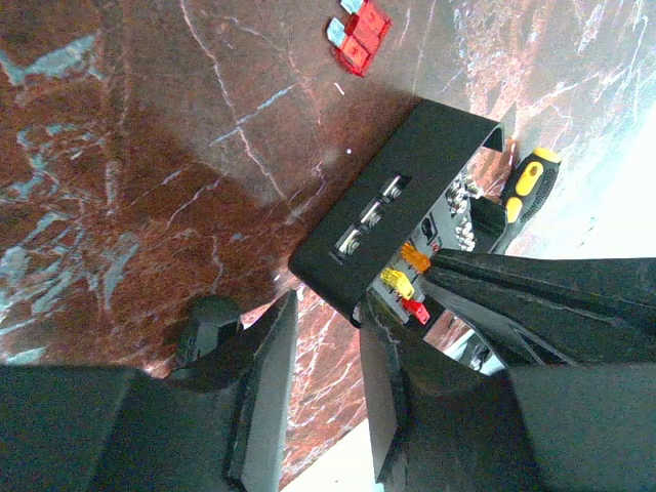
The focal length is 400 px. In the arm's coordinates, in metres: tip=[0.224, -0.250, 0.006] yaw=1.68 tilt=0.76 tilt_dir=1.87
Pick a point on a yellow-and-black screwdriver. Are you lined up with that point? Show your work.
Yellow-and-black screwdriver: pixel (529, 185)
Spot straight below the gripper: (294, 280)
Error right in the image ≈ 0.175 m
Error up in the image ≈ -0.027 m, after correcting for the viewing angle (in raw pixels, the point is above the landing spot)
Image right, in the arm's axes = (cos(yaw), sin(yaw)) = (cos(1.68), sin(1.68)) = (-0.109, 0.994)
Image up, in the arm's axes = (-sin(yaw), cos(yaw)) = (-0.994, -0.109)
Move = error right × image right + error up × image up = 0.175 × (-0.109, 0.994) + (-0.027) × (-0.994, -0.109) = (0.008, 0.177) m
New position = tip + move = (0.224, -0.250) + (0.008, 0.177) = (0.232, -0.073) m
Length of the move = √(0.008² + 0.177²) = 0.177 m
Lined up (within 0.02 m)? 0.177 ≥ 0.02, so no
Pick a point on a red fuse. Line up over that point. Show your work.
Red fuse: pixel (413, 306)
Spot straight below the gripper: (294, 280)
Error right in the image ≈ 0.041 m
Error up in the image ≈ -0.024 m
Image right, in the arm's axes = (cos(yaw), sin(yaw)) = (cos(1.68), sin(1.68)) = (-0.109, 0.994)
Image up, in the arm's axes = (-sin(yaw), cos(yaw)) = (-0.994, -0.109)
Move = error right × image right + error up × image up = 0.041 × (-0.109, 0.994) + (-0.024) × (-0.994, -0.109) = (0.019, 0.043) m
New position = tip + move = (0.224, -0.250) + (0.019, 0.043) = (0.243, -0.207) m
Length of the move = √(0.019² + 0.043²) = 0.047 m
Already lined up (within 0.02 m)? 0.047 ≥ 0.02, so no
